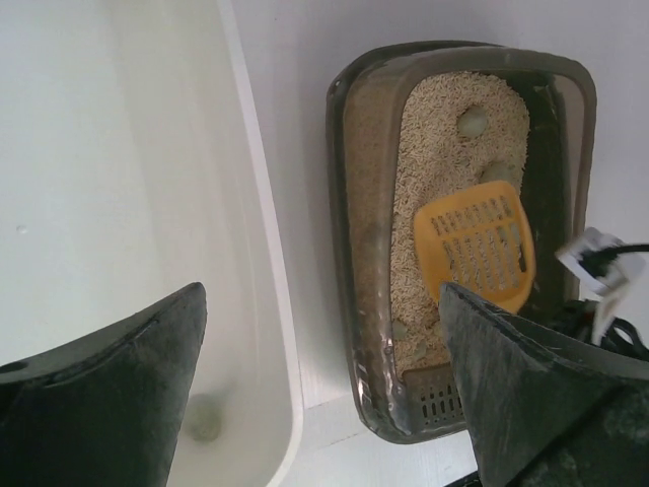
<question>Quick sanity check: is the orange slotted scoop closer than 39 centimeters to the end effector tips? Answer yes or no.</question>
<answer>yes</answer>
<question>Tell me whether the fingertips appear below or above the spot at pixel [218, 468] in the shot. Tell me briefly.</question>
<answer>In the shot, the fingertips are above the spot at pixel [218, 468].</answer>
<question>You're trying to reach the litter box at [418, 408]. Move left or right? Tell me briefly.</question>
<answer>From what I can see, right.</answer>
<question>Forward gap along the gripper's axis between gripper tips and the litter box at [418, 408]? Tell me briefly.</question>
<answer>Roughly 3.0 centimeters ahead of the tips.</answer>
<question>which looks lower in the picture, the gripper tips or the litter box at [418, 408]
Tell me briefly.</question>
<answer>The litter box at [418, 408] is lower in the picture.</answer>
